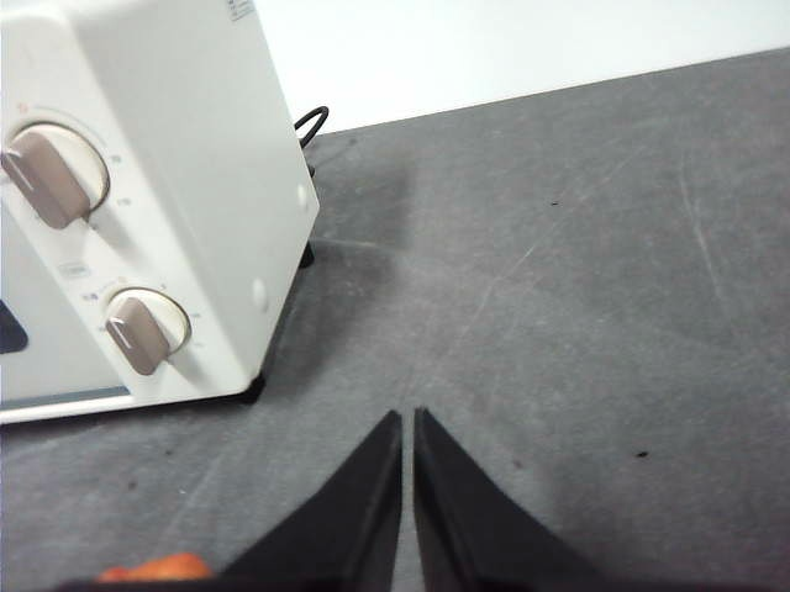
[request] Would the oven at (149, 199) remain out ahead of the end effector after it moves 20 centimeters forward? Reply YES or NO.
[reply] NO
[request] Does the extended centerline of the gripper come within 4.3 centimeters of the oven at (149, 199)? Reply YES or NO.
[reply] NO
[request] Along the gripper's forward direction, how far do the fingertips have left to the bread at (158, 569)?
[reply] Roughly 7.0 centimeters
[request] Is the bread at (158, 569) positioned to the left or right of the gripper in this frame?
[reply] Left
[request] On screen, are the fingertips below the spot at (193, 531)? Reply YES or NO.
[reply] NO
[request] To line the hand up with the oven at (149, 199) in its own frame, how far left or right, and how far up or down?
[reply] 10.1 centimeters left / 2.7 centimeters up
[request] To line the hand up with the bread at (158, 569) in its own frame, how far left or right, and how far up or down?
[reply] 10.3 centimeters left / 11.8 centimeters down
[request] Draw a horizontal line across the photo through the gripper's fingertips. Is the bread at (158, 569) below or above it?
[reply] Below
